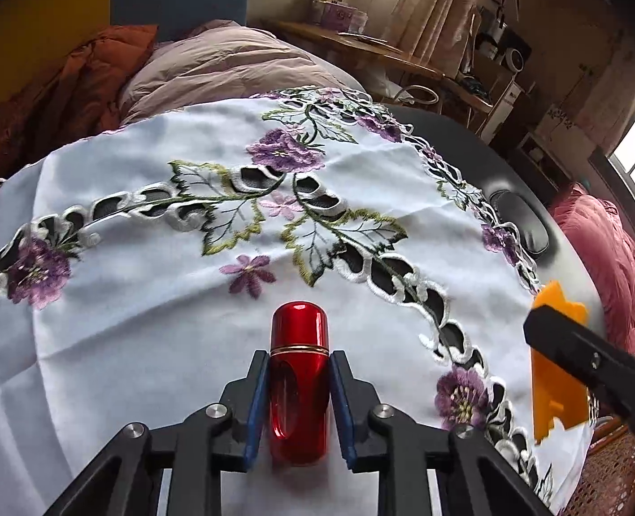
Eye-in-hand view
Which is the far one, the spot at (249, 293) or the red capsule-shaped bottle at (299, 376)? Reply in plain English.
Looks like the spot at (249, 293).
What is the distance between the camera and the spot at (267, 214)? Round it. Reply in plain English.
Looks like 0.18 m.
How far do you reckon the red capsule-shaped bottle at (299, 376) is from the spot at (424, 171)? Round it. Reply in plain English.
Looks like 0.25 m.
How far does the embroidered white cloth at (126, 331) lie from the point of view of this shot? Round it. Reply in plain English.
About 0.11 m.
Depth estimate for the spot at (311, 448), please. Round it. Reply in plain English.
The depth is 0.09 m.
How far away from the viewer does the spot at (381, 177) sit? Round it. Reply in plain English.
0.24 m from the camera.
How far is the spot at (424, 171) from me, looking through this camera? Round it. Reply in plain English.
0.27 m from the camera.
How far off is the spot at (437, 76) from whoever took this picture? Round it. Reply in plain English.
Roughly 0.81 m.
